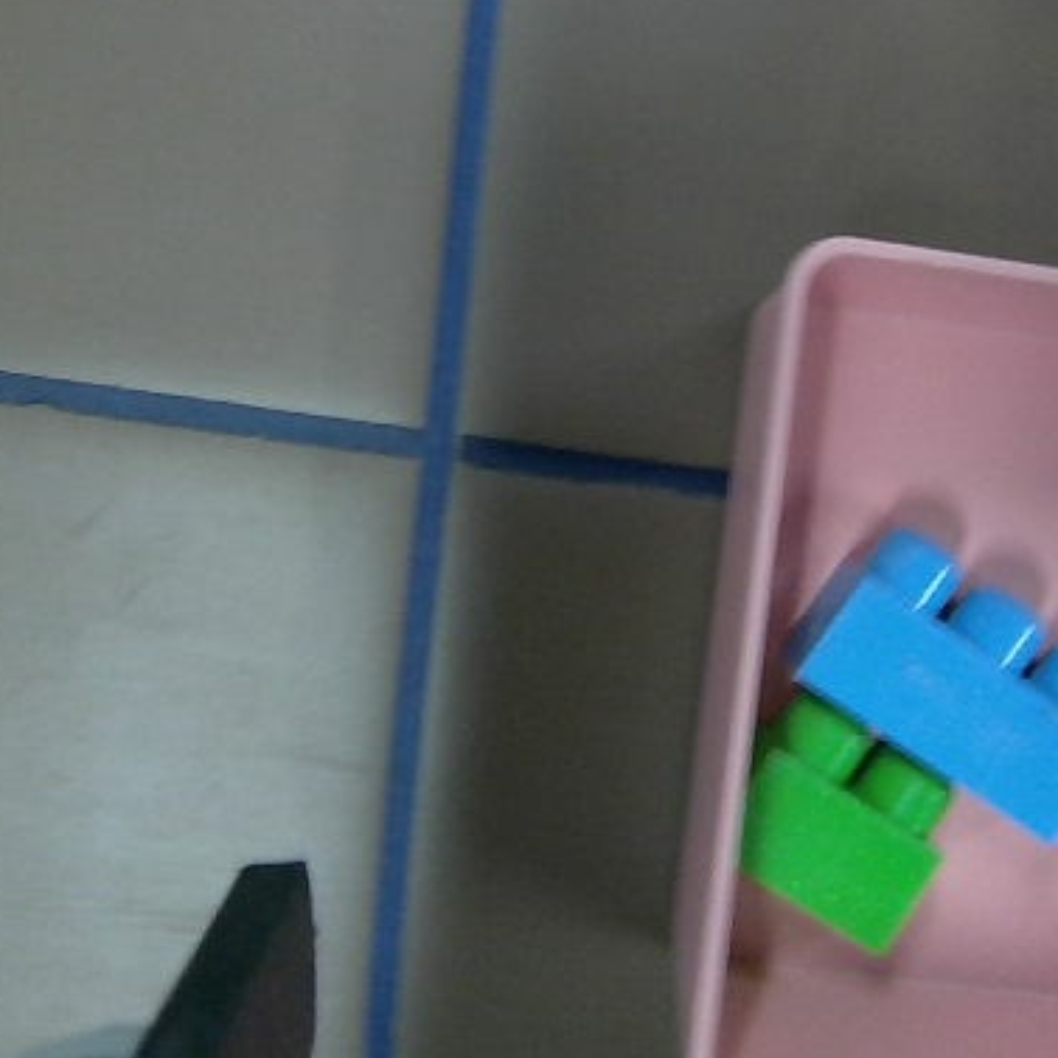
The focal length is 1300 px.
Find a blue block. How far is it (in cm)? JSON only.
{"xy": [949, 691], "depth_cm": 38.9}
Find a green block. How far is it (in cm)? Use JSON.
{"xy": [818, 846], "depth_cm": 39.1}
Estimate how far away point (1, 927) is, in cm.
41.4
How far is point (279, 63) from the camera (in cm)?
39.9
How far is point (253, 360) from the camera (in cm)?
40.5
